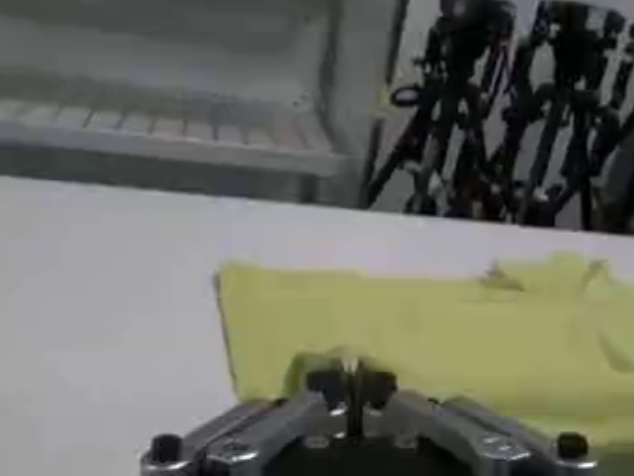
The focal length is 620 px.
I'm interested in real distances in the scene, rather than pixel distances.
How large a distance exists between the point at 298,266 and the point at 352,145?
1.987 ft

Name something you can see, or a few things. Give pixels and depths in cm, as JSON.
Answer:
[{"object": "T-shirt", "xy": [590, 346], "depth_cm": 52.1}]

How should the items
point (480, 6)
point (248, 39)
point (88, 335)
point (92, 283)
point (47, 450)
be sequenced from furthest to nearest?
point (248, 39) > point (480, 6) > point (92, 283) > point (88, 335) > point (47, 450)

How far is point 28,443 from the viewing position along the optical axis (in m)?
0.322

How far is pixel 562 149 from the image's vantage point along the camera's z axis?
1545 mm

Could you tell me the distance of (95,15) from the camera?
4.379 feet

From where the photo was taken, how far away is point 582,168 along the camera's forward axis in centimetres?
151.6

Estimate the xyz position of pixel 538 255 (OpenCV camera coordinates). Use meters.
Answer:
(0.252, 0.020, 0.702)

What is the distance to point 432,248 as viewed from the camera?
0.671 meters

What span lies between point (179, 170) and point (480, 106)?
2.308ft

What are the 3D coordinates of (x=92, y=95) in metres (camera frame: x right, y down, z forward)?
(-0.464, -0.294, 1.255)

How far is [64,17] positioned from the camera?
1.325 meters

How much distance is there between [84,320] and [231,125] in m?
0.866

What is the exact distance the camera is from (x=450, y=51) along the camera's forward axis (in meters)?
1.288

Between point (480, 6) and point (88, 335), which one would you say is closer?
point (88, 335)

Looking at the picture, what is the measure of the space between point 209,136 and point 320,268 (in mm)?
665

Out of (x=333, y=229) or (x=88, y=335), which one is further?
(x=333, y=229)

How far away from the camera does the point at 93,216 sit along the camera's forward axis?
1.945 ft
